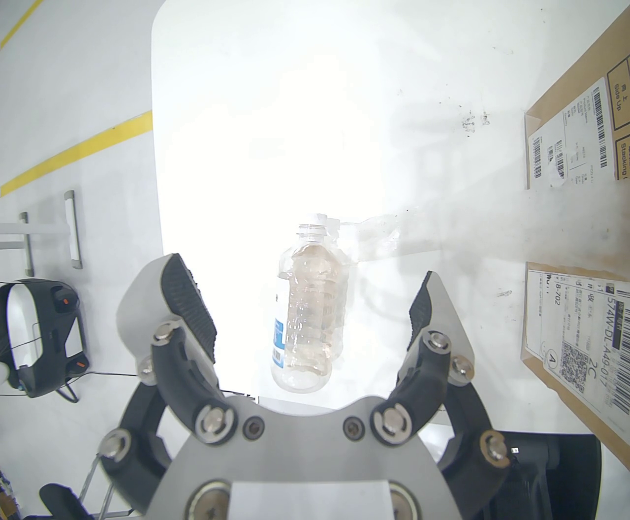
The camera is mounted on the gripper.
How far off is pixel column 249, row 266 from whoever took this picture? 0.306 m
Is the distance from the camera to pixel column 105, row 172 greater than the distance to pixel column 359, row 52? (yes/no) yes
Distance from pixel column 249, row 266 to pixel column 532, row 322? 0.301 m
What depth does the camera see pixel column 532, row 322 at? 0.198 m
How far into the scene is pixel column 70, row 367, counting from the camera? 1.302 m
